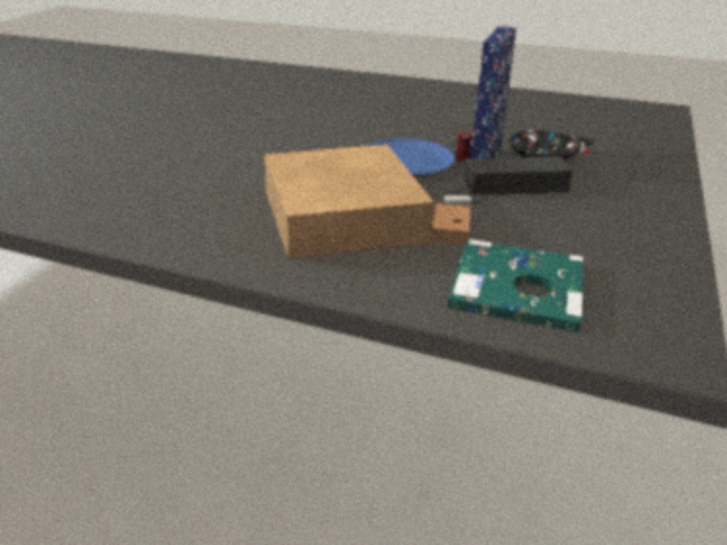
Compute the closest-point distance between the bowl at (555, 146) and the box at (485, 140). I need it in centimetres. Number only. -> 1.0
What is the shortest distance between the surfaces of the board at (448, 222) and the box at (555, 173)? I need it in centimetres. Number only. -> 7.2
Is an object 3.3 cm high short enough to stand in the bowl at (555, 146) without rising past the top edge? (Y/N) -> N
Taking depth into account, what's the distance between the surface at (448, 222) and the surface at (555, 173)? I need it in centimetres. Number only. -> 20.0
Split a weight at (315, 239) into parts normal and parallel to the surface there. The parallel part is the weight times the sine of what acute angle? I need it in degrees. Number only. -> 90
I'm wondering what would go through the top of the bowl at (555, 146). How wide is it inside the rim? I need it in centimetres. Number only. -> 10.2
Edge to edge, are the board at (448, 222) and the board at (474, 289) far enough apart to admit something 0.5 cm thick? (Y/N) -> Y
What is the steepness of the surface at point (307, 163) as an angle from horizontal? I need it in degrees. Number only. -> 0
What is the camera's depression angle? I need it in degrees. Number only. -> 32
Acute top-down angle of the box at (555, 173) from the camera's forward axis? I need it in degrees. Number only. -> 83
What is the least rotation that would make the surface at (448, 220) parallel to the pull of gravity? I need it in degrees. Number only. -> 89
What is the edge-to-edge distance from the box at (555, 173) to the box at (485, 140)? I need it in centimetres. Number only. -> 1.1
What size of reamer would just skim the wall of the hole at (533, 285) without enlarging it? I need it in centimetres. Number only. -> 4.3
